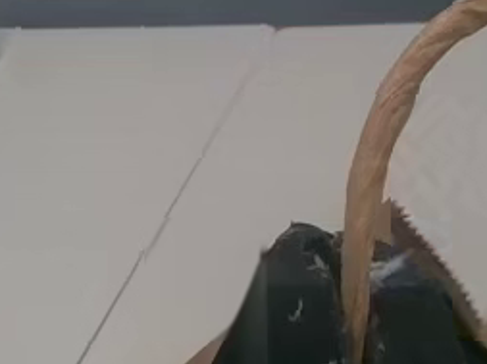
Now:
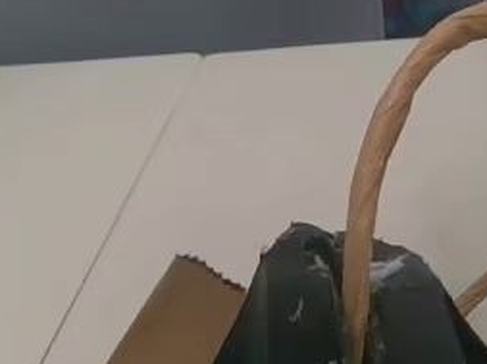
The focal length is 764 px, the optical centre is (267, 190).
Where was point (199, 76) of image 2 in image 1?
[270, 49]
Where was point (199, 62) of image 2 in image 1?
[271, 36]
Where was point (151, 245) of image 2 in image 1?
[212, 212]
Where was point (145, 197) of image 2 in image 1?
[211, 166]
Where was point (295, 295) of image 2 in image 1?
on the gripper
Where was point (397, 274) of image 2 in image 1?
on the gripper
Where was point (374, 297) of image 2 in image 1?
on the gripper
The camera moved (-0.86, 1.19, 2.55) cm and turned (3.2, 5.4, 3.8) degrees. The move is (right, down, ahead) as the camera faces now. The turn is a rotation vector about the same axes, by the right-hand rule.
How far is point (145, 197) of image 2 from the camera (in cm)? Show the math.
In image 1: (211, 166)
Lens distortion: small
With the camera's turn undone = (211, 166) rotated by (-3.2, -5.4, -3.8) degrees = (138, 215)
Disparity in y = 215 − 197 = 18 px
Pixels from centre = 215 − 190 = 25 px
Depth = (focal length × move down − pixels from centre × move ahead) ÷ disparity = (764 × 1.19 − 25 × 2.55) ÷ 18 = (909.16 − 63.75) ÷ 18 = 845.41 ÷ 18 = 47.0 cm
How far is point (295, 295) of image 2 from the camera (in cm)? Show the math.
In image 1: it moves with the camera, so can't triangulate
Depth ≈ 7.3 cm
